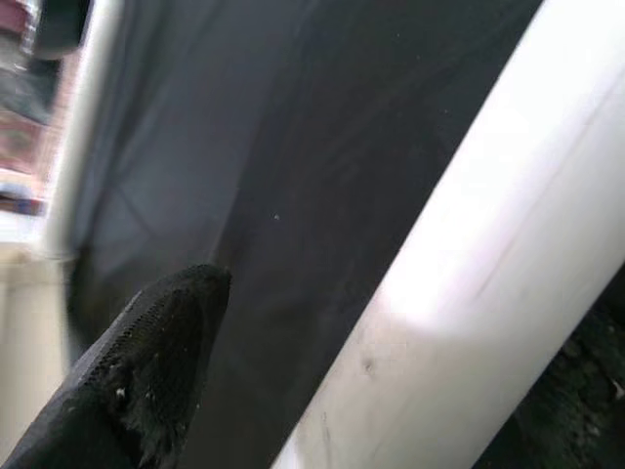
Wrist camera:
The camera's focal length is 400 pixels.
Q1. Would you say the spot at pixel (372, 374) sits under 3 centimetres away from the camera? True or false?
A1. False

Q2. What depth does the camera see the spot at pixel (187, 370) at in cm? Round it. Say it as you would aloud.
A2. Seven centimetres

Q3. Tell me how far into the scene the spot at pixel (186, 430) sits, measured from the camera. (Unit: cm) Round it. Say it as you would aloud.
A3. Seven centimetres

Q4. Quick one: depth of the spot at pixel (118, 383) in cm? Round it. Say it as you would aloud.
A4. Six centimetres

